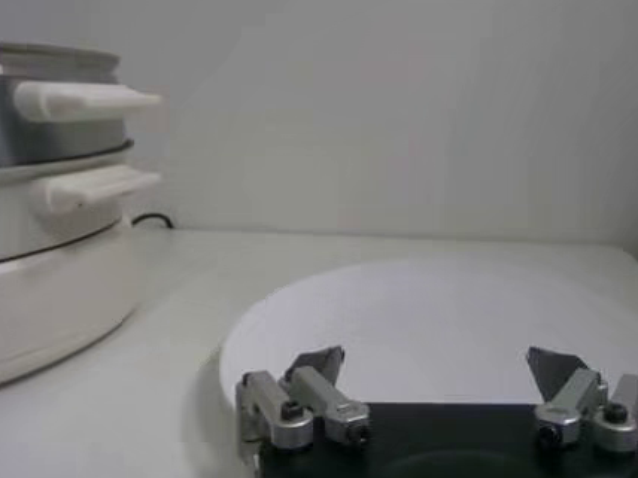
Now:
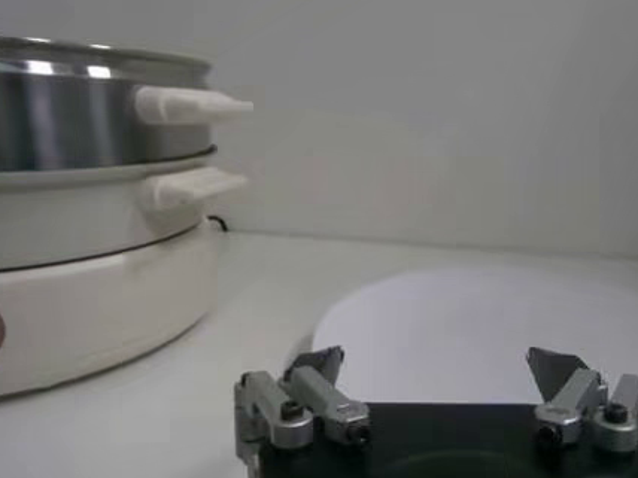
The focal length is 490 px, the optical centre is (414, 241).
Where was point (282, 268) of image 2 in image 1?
[221, 264]
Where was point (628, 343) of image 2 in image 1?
[557, 330]
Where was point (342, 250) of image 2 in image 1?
[287, 243]
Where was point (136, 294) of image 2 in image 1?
[36, 301]
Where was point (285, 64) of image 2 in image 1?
[220, 53]
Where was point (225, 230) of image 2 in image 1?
[167, 227]
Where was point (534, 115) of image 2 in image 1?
[478, 99]
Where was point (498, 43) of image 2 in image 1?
[438, 26]
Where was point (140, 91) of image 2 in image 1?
[20, 87]
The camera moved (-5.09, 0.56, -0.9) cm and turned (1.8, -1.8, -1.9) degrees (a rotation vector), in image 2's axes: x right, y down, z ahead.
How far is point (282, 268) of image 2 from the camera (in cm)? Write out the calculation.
Match in image 1: (221, 264)
Lens distortion: small
Without the rotation = (221, 264) rotated by (-1.8, 1.8, 1.9) degrees = (237, 273)
Shift in x = 237 − 282 = -45 px
Pixels from centre = 237 − 414 = -177 px
Depth = (focal length × move right − pixels from centre × move ahead) ÷ shift = (490 × (-5.09) − (-177) × (-0.9)) ÷ (-45) = (-2494.1 − 159.3) ÷ (-45) = -2653.4 ÷ (-45) = 59.0 cm
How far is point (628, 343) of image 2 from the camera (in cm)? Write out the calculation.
Match in image 1: (557, 330)
Lens distortion: small
Without the rotation = (557, 330) rotated by (-1.8, 1.8, 1.9) degrees = (571, 352)
Shift in x = 571 − 628 = -57 px
Pixels from centre = 571 − 414 = 157 px
Depth = (focal length × move right − pixels from centre × move ahead) ÷ shift = (490 × (-5.09) − 157 × (-0.9)) ÷ (-57) = (-2494.1 − (-141.3)) ÷ (-57) = -2352.8 ÷ (-57) = 41.3 cm
